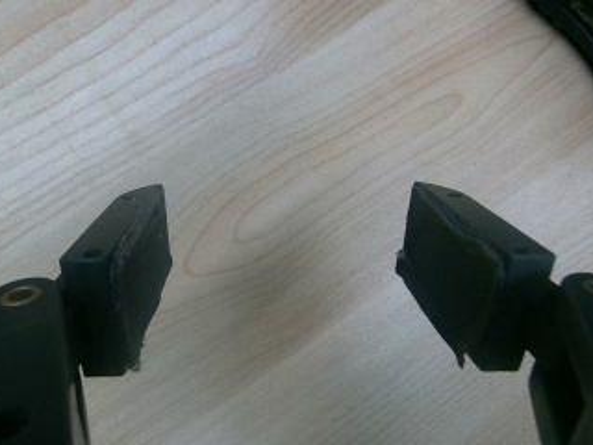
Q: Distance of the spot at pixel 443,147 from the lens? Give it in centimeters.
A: 16.3cm
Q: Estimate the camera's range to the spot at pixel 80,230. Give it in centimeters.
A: 14.3cm
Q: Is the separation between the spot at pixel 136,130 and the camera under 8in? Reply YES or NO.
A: YES
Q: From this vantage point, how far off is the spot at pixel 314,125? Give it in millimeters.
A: 158mm
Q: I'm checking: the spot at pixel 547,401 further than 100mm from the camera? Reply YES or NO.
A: NO
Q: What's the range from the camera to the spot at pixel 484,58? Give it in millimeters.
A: 168mm
